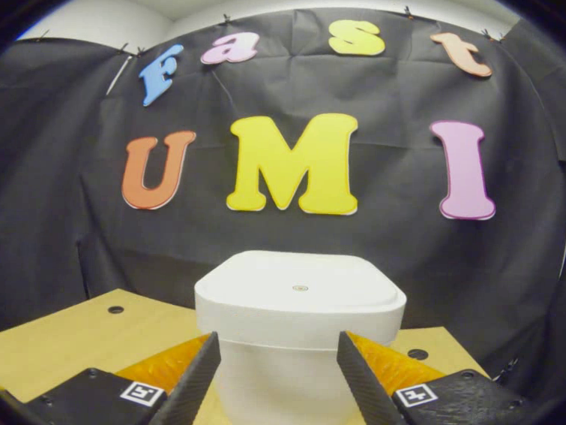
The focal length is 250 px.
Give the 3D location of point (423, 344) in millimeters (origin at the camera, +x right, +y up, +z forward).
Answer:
(368, -375, 451)

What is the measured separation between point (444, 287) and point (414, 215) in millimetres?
240

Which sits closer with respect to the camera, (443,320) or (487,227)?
(487,227)

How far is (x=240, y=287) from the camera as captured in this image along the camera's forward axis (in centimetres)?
20.2

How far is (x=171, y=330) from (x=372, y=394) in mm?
624

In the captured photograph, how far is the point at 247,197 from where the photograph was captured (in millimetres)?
649

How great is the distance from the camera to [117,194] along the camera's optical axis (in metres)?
0.744

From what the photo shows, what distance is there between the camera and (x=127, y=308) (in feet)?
1.974

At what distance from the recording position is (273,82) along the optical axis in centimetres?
65.6

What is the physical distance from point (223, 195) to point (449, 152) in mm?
630

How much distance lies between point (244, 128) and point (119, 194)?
21.31 inches

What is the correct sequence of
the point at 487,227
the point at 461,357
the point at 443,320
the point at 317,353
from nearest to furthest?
the point at 317,353 → the point at 461,357 → the point at 487,227 → the point at 443,320

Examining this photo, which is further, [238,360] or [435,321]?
[435,321]

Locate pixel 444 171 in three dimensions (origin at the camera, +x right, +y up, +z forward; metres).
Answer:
(0.401, 0.127, 0.495)

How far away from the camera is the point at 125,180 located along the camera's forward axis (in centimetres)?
73.5

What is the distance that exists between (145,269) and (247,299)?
706mm

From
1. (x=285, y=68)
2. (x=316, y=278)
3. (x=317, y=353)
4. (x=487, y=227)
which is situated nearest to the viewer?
(x=317, y=353)

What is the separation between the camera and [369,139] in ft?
1.873

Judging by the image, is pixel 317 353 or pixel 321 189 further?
pixel 321 189

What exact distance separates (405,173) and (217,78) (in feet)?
2.311

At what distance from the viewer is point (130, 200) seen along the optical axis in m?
0.723

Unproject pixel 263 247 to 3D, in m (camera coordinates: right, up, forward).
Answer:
(-0.052, -0.104, 0.629)

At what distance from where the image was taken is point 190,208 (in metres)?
0.677
